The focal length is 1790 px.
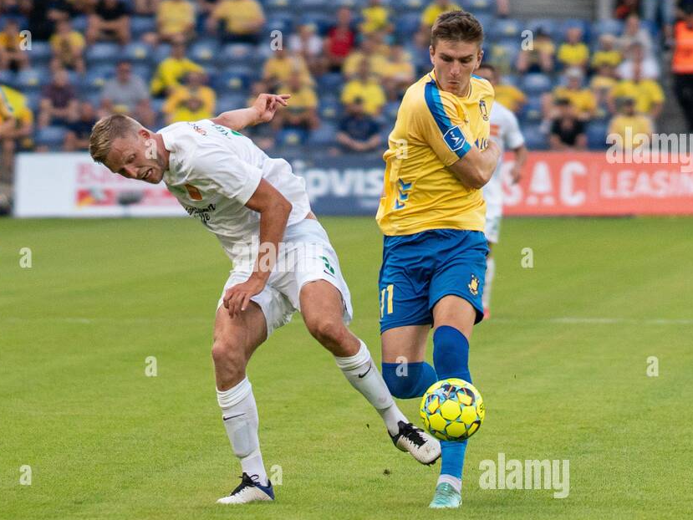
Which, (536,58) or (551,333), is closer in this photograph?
(551,333)

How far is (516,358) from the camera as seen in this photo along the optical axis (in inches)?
501

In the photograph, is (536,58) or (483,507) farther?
(536,58)

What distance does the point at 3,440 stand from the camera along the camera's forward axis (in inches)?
372

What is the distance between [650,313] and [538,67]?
589 inches

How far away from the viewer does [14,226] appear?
26.1 metres

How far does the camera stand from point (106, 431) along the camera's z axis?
31.9 ft

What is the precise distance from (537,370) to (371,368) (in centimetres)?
415

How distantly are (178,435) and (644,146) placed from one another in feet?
61.7

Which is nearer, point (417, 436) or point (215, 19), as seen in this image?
point (417, 436)

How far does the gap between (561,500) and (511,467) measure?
29.2 inches

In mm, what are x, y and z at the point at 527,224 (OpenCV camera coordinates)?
(2583, -505, 25713)

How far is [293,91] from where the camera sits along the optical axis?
29382 mm

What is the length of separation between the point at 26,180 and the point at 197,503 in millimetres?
20702

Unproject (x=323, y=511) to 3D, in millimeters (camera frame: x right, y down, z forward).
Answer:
(-96, 1068, 7614)

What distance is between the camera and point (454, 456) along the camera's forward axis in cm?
774

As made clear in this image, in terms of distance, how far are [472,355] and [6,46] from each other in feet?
62.9

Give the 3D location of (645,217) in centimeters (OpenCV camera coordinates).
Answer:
(439, -62, 2657)

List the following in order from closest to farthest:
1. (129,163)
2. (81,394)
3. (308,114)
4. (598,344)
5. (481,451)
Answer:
(129,163) → (481,451) → (81,394) → (598,344) → (308,114)

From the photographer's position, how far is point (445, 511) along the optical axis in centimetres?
759

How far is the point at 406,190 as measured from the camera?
8.15 m

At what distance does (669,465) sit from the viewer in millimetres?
8633

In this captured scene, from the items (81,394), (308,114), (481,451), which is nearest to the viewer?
(481,451)
